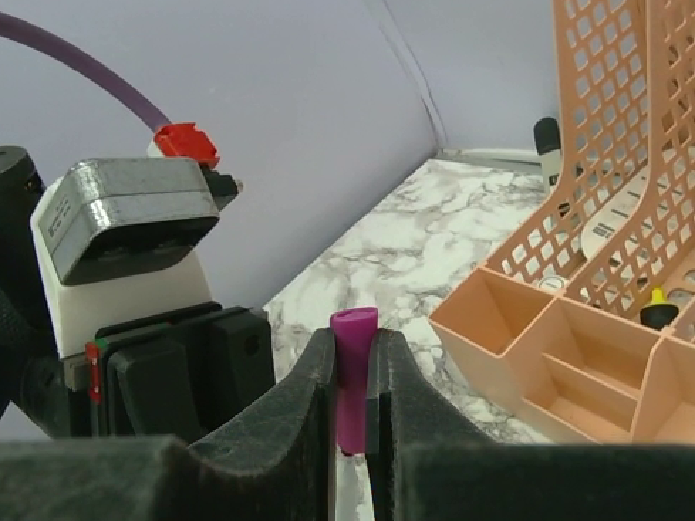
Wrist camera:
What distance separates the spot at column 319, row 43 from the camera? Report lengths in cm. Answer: 74.7 cm
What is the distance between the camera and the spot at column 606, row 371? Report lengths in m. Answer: 0.392 m
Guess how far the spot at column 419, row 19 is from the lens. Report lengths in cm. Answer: 71.7 cm
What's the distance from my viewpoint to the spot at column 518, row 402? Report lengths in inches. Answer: 15.7 in
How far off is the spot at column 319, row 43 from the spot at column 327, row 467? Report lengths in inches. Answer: 28.1 in
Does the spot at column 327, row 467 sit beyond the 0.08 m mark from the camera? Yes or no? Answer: yes
